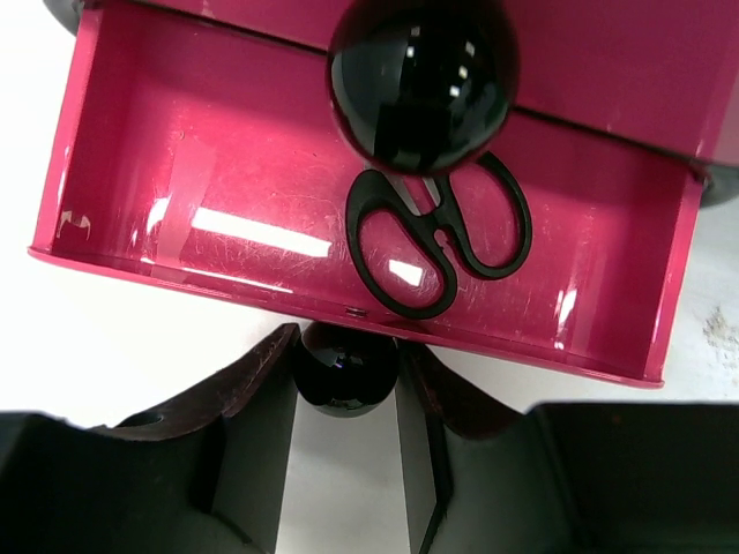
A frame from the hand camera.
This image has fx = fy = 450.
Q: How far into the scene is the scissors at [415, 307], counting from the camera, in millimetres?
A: 150 mm
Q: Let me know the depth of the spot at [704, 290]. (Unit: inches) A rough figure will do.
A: 7 in
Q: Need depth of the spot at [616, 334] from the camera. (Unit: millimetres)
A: 149 mm
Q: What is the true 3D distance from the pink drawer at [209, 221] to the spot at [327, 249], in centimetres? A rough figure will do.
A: 4 cm
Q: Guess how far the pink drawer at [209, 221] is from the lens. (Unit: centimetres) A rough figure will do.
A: 15 cm
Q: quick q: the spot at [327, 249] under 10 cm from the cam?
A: no
